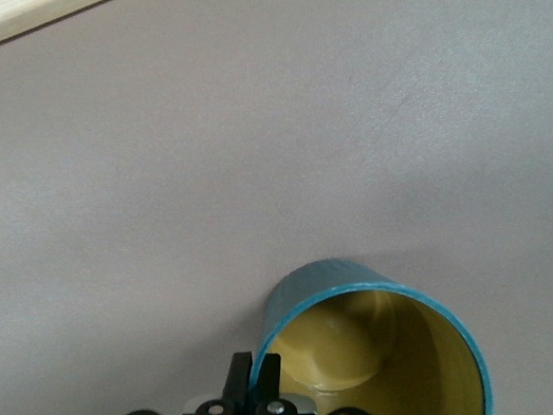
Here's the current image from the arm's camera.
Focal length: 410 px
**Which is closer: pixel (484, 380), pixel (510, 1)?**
Of the two, pixel (484, 380) and pixel (510, 1), the one nearest the camera is pixel (484, 380).

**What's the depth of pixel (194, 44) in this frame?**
The picture puts pixel (194, 44) at a depth of 232 mm.

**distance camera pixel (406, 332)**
The estimated depth of pixel (406, 332) from the camera is 209 mm.

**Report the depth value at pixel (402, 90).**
The distance between the lens and pixel (402, 90) is 229 mm.

